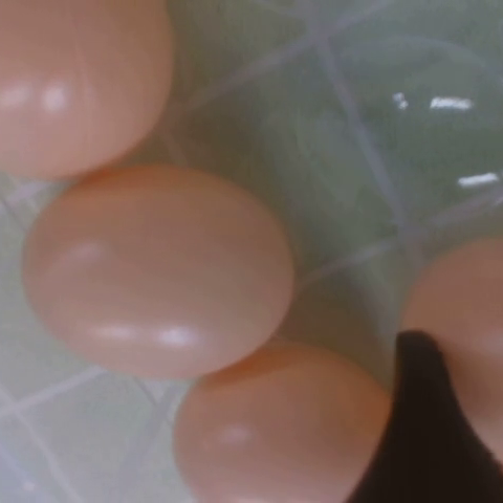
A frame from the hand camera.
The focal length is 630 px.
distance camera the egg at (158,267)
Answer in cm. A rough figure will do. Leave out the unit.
12
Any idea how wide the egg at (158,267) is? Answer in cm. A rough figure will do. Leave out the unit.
5
